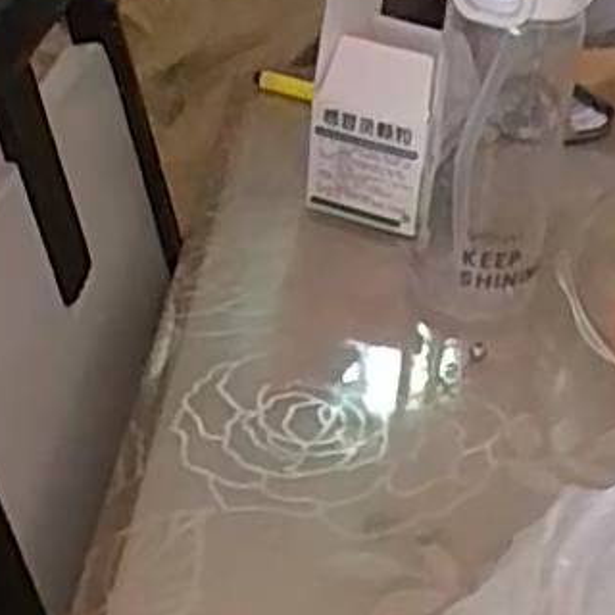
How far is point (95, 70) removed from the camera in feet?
2.605

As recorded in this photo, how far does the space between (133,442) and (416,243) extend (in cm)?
24.8

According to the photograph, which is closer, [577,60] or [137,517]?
[137,517]

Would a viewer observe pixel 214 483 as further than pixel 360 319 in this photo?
No

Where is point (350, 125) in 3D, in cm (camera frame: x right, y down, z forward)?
(2.7, -11.2, 70.3)

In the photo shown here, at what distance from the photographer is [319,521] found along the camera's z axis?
48.9cm

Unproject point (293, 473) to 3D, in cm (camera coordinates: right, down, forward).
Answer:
(-0.6, 7.4, 51.9)

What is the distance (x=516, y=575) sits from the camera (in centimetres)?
34.5

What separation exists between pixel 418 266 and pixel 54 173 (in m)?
0.217

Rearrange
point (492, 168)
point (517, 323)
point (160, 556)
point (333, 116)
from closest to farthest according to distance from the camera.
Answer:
1. point (160, 556)
2. point (517, 323)
3. point (333, 116)
4. point (492, 168)

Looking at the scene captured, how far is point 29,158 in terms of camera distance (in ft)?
1.817

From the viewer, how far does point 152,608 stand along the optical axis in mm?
441

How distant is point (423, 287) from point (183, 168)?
506 millimetres

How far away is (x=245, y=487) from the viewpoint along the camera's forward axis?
0.508m

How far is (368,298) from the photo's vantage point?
0.697 m

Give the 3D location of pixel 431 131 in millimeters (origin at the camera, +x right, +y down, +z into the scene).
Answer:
(72, -103, 665)

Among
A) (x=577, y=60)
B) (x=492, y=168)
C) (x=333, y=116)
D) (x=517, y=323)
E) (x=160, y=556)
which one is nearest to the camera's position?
(x=160, y=556)

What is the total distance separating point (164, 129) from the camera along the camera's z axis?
110.8 cm

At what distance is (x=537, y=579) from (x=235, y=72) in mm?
721

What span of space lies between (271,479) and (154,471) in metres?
0.051

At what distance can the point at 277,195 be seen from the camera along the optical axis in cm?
73.7

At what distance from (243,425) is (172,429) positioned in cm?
3.3

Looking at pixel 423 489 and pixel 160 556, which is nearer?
pixel 160 556
